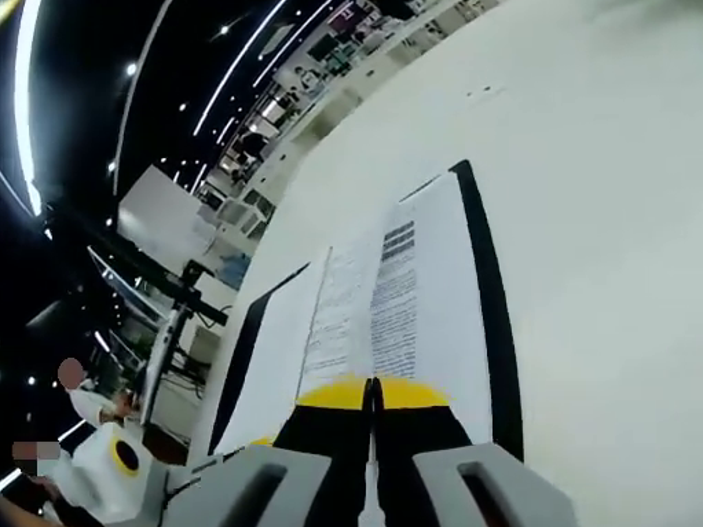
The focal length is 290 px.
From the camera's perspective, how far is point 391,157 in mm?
426

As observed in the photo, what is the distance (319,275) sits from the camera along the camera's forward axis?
36.7cm

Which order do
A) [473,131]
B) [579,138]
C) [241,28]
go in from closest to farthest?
1. [579,138]
2. [473,131]
3. [241,28]

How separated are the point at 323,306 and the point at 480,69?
1.438ft

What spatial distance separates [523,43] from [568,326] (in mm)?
458

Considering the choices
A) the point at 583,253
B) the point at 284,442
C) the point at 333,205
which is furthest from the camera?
the point at 333,205

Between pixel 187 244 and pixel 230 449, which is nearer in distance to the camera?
pixel 230 449

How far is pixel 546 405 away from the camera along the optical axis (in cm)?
10.8

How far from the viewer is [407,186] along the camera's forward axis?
33.4 cm

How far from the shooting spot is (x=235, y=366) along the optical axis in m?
0.466

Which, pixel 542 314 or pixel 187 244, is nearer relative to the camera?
pixel 542 314

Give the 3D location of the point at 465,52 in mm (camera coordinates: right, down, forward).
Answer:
(240, -451, 467)

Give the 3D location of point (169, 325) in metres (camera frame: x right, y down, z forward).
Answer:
(-0.379, 0.131, 0.511)

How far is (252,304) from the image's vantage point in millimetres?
567

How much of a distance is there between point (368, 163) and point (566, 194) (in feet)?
1.238

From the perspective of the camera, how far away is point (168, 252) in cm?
392.0

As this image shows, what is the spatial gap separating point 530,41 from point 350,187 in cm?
40.9

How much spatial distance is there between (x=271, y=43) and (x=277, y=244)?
6414mm

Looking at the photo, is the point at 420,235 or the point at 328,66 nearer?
the point at 420,235

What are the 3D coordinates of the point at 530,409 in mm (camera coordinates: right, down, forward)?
(90, 76, 114)

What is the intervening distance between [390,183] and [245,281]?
0.517 metres

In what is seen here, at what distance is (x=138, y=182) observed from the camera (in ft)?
12.091

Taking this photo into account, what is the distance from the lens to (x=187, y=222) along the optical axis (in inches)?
156.74
